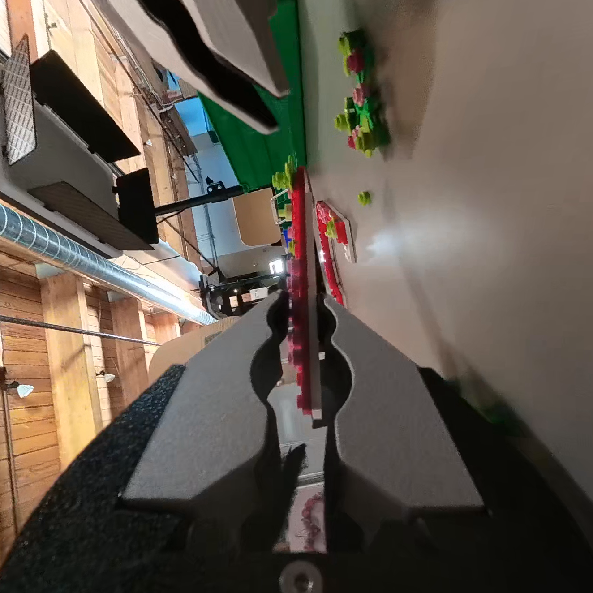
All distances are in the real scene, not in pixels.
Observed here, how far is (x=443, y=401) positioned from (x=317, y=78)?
0.28m

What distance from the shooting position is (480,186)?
0.08 meters

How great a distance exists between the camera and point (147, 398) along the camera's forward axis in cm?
8.3

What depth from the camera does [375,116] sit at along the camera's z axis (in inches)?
6.13

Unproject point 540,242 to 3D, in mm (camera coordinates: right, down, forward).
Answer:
(44, -9, 66)

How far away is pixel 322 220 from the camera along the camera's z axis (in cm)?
37.4

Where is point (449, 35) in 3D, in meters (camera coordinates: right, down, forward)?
(0.034, -0.057, 0.087)

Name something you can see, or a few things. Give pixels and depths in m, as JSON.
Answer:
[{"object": "red strip", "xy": [300, 229], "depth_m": 0.156}]

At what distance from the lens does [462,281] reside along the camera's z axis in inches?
3.93

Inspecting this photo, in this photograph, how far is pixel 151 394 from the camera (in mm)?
84

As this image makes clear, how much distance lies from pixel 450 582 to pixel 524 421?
47 mm

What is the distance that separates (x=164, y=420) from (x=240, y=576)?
0.128 ft

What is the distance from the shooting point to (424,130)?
10.9cm

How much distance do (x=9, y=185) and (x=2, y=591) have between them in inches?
24.11

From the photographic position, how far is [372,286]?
23.1 cm
